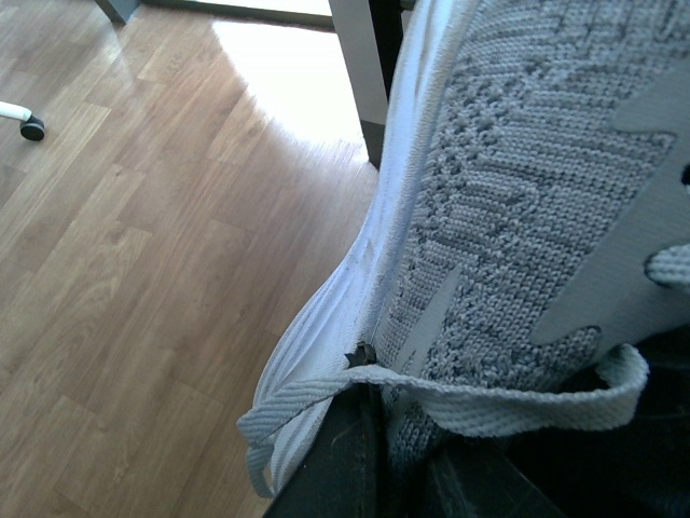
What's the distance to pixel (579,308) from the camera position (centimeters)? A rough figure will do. 6 centimeters
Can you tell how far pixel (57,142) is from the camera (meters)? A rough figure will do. 1.01 meters
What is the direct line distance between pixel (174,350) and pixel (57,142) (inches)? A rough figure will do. 25 inches
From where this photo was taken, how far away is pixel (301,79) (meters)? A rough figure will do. 0.93 meters
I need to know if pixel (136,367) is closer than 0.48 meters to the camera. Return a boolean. false
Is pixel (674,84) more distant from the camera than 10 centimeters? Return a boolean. false
